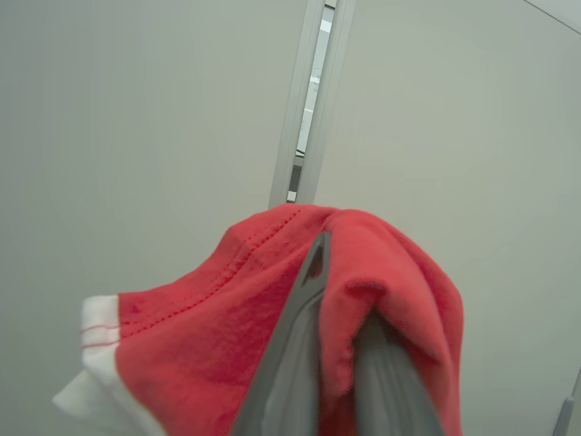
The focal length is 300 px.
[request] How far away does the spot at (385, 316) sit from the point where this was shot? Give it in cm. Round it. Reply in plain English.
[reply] The depth is 7 cm.
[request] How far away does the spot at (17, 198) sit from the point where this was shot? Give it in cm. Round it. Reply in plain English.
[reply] The depth is 53 cm.
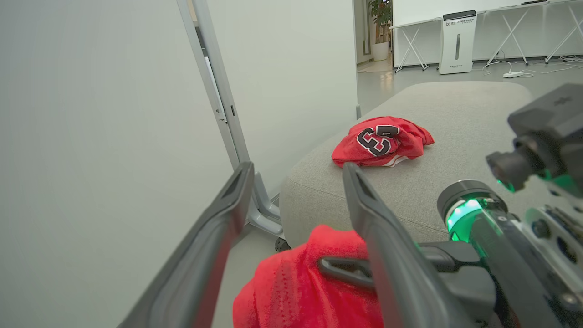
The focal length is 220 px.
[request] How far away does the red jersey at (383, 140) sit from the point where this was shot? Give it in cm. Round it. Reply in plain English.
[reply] The depth is 46 cm.
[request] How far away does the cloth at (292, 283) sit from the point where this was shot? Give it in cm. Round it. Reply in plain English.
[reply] The depth is 13 cm.
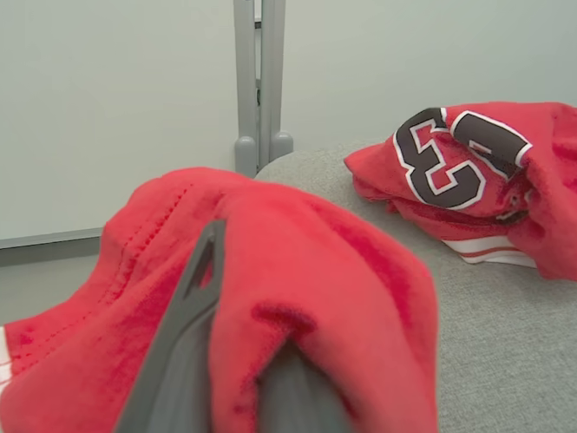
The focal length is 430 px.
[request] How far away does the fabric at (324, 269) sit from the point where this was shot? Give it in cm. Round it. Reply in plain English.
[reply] The depth is 8 cm.
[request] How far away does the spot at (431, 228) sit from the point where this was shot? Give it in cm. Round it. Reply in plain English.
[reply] The depth is 32 cm.
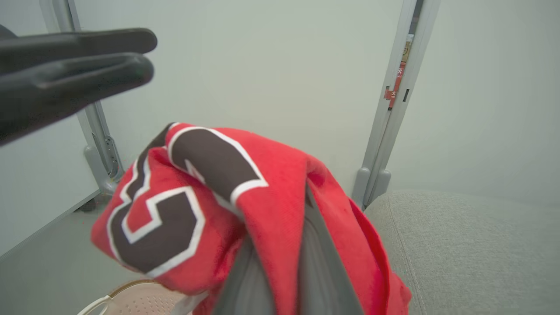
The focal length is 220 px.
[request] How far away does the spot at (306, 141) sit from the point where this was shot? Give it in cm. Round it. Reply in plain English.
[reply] The depth is 71 cm.
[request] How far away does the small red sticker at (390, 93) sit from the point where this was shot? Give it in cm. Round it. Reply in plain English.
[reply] The depth is 61 cm.
